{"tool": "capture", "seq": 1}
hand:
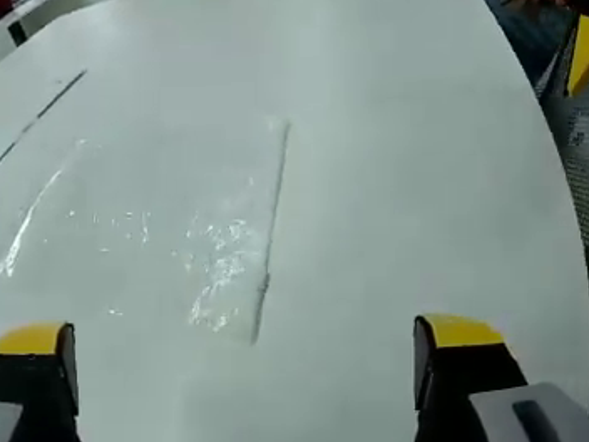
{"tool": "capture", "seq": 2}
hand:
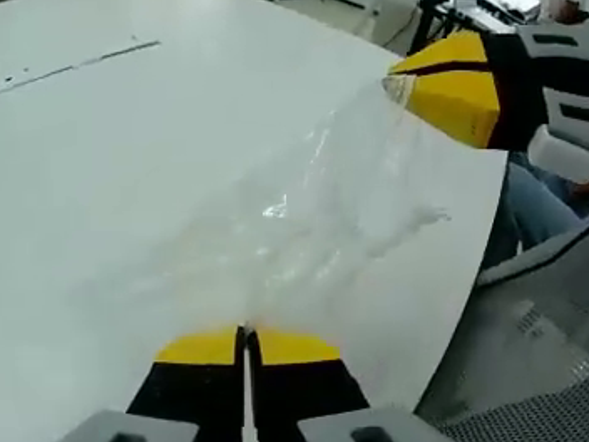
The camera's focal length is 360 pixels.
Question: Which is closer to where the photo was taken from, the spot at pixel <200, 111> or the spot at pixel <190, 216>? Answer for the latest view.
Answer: The spot at pixel <190, 216>

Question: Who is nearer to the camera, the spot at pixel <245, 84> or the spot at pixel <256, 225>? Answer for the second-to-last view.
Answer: The spot at pixel <256, 225>

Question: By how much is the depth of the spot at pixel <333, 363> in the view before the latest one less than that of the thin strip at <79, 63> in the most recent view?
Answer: 26.9 centimeters

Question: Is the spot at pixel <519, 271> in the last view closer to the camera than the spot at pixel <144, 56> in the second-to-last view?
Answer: Yes

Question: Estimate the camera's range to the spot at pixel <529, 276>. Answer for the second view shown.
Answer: 27.9 centimeters

